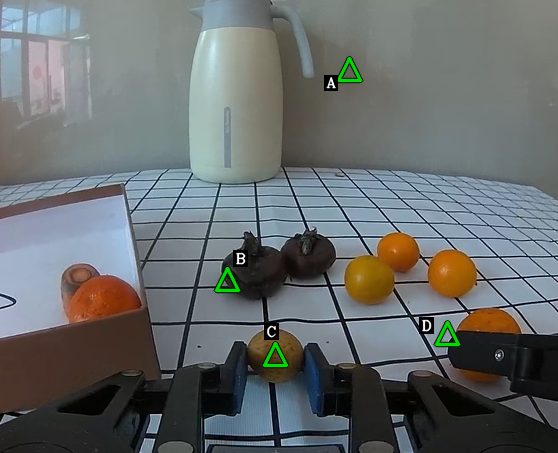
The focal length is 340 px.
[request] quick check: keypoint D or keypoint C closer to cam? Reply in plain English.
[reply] keypoint C
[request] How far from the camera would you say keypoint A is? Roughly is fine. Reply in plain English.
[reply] About 20 inches.
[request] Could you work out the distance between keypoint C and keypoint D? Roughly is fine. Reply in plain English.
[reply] They're about 5 inches apart.
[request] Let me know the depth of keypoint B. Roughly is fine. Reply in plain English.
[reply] Somewhere near 8 inches.
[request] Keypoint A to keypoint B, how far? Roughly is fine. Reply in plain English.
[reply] approx 18 inches
